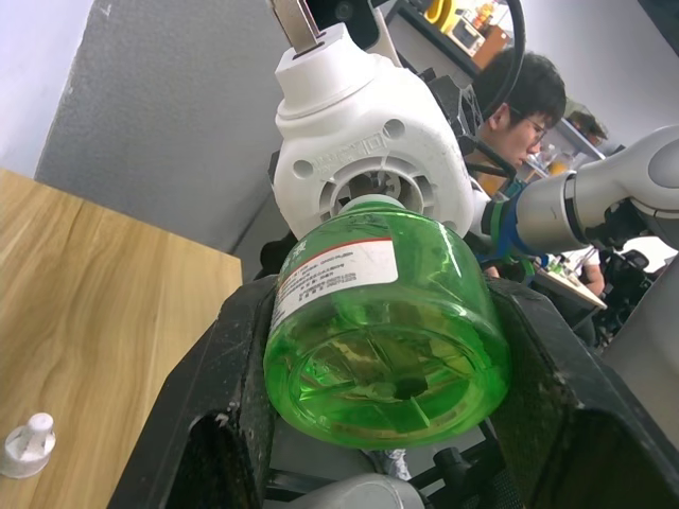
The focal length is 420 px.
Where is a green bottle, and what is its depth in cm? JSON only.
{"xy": [387, 354], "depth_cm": 6.8}
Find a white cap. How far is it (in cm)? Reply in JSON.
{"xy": [29, 444], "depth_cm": 24.9}
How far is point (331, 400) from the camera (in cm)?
7.6
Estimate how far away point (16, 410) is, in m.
0.281
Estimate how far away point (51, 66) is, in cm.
52.1
